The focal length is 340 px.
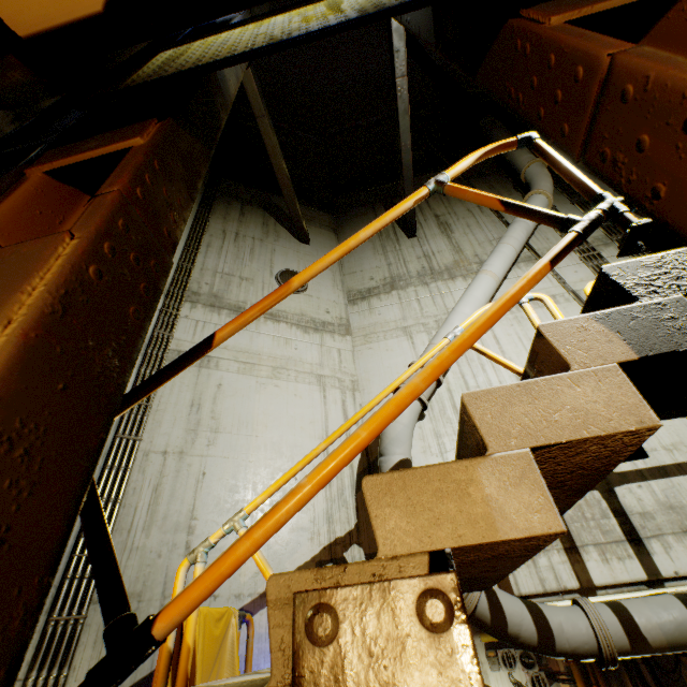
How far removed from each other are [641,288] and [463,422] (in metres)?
0.91

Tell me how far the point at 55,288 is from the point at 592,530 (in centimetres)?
656

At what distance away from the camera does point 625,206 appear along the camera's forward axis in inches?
71.9

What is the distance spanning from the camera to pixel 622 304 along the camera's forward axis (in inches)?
56.3

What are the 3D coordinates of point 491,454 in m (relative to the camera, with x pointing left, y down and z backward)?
(-0.48, 0.36, -1.11)

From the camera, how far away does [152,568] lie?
413 cm

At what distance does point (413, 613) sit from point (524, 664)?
23005mm

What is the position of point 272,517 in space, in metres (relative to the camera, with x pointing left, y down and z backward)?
(0.25, 0.61, -1.21)

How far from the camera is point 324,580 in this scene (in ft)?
3.24

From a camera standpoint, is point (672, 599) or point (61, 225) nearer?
point (61, 225)

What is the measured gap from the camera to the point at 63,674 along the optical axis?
3.33 metres

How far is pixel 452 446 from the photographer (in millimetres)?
6098

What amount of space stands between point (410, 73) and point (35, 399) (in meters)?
25.3

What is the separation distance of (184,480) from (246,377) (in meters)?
2.03

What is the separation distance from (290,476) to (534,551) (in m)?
2.27

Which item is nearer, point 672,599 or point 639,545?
point 672,599

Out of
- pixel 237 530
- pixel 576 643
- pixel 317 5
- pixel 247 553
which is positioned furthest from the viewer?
pixel 576 643

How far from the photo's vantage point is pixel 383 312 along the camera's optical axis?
8469 millimetres

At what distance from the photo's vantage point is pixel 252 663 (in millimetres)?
3943

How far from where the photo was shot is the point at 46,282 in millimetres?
672

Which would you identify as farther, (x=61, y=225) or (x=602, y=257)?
(x=602, y=257)

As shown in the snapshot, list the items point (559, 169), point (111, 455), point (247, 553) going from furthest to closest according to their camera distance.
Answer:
1. point (111, 455)
2. point (559, 169)
3. point (247, 553)

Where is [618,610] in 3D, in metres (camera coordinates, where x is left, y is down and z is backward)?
(-3.20, 3.10, -3.99)
